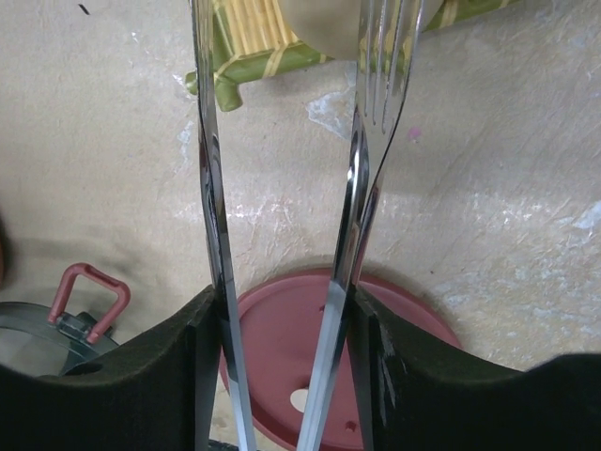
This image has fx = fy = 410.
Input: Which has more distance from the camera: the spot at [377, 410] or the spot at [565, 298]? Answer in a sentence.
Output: I think the spot at [565, 298].
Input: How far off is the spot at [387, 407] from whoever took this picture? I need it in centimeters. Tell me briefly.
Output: About 9.0cm.
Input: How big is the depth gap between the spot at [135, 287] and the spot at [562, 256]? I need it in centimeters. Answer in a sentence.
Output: The gap is 7.5cm.
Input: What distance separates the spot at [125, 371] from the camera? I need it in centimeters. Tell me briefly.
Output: Around 7.2cm.
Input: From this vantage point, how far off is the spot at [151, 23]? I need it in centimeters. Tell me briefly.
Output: Maybe 18.4cm.
